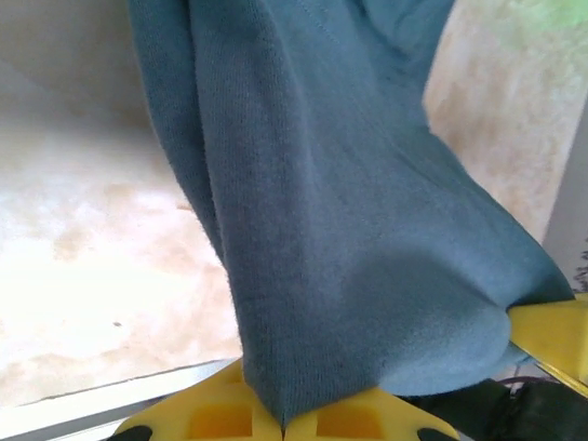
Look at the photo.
farther from camera: the surface at x=275, y=112 than the surface at x=152, y=370?
A. No
B. Yes
A.
Based on this photo, what's the distance between the surface at x=371, y=423 and the surface at x=152, y=370?
A. 7.9 cm
B. 15.9 cm
B.
Give me the range from the camera to the surface at x=557, y=440.
A. 35.0 cm
B. 18.9 cm
C. 10.2 cm
A.
Which of the surface at x=550, y=114 and the surface at x=215, y=390 is at the greater distance from the camera?
A. the surface at x=215, y=390
B. the surface at x=550, y=114
B.
